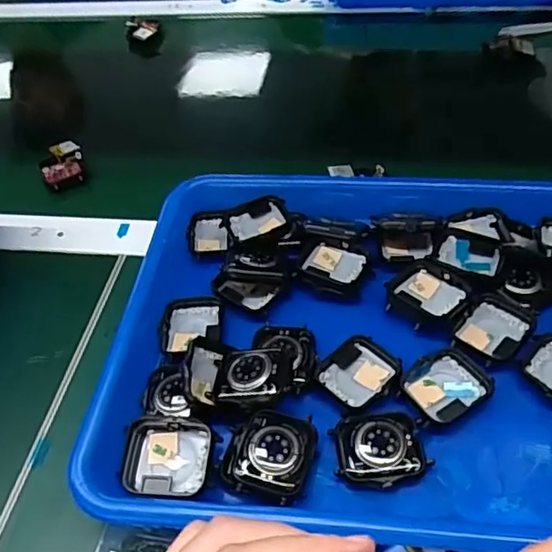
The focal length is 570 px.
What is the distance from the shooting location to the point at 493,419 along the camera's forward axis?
298 mm

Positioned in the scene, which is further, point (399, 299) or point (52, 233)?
point (52, 233)

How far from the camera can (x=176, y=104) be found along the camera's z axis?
1599 mm

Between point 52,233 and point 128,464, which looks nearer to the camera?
point 128,464

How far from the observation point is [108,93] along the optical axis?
1565 mm

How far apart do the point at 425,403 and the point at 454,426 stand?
0.060 ft

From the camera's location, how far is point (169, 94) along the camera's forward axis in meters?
1.611

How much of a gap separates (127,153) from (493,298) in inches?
57.64

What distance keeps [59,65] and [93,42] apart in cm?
10.6

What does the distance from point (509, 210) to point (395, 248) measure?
3.46 inches

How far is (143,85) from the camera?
1.590m

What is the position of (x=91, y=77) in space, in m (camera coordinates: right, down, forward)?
(-0.492, -0.528, 1.529)

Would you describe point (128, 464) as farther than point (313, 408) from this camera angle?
No

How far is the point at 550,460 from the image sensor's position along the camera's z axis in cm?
28.3

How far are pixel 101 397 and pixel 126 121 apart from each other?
1445 mm

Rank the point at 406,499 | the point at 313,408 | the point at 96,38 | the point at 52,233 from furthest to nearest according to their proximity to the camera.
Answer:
the point at 96,38 > the point at 52,233 > the point at 313,408 > the point at 406,499

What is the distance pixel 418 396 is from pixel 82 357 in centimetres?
21.3

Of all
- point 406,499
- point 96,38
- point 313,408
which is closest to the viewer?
point 406,499

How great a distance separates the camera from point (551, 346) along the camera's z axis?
320 millimetres

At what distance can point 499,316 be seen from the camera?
33.9cm

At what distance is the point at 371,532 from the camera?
264 millimetres

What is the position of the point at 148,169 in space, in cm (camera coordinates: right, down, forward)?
(-37.6, -31.2, 169.2)

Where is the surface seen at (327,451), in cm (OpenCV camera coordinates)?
(2.7, 9.1, 29.8)
